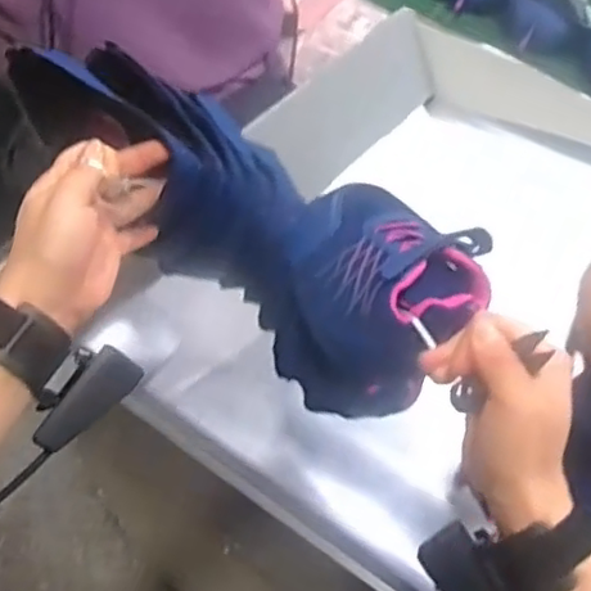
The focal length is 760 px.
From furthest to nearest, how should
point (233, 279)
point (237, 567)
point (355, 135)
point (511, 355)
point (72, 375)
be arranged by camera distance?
point (237, 567) → point (355, 135) → point (233, 279) → point (72, 375) → point (511, 355)

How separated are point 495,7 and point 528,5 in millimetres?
56

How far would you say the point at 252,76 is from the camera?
100.2cm

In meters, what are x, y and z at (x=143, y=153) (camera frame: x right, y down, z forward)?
(-0.100, -0.093, 0.510)

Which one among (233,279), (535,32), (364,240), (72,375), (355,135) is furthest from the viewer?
(535,32)

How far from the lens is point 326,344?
50.5 cm

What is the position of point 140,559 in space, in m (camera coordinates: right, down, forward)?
(-0.299, 0.511, 1.463)

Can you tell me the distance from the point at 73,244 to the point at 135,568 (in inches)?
46.25

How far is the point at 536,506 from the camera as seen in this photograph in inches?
14.56

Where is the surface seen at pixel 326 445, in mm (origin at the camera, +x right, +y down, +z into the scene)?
(33, 158, 795)

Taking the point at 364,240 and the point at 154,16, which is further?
the point at 154,16

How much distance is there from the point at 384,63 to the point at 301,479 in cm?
56.9

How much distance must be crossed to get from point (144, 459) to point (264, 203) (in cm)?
106.1

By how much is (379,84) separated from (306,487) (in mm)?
553

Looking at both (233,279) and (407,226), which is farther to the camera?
(233,279)

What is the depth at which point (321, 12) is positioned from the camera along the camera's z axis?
1301 millimetres

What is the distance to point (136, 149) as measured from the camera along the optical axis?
1.668 ft

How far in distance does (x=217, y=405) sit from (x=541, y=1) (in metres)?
0.884

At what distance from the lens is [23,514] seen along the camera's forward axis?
1.493 metres

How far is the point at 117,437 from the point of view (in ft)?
5.041

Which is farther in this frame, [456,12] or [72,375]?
[456,12]

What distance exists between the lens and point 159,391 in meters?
0.825

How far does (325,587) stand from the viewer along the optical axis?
4.572 ft
